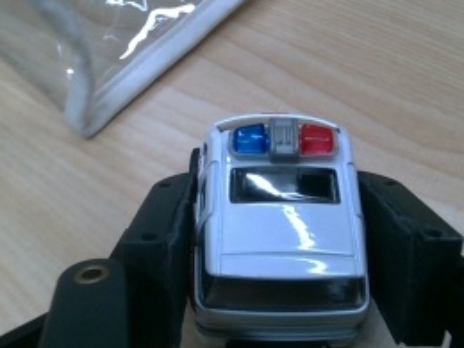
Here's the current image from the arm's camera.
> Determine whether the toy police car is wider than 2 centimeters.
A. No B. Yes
B
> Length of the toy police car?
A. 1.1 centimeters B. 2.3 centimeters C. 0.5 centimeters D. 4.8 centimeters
D
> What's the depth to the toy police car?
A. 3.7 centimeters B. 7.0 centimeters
B
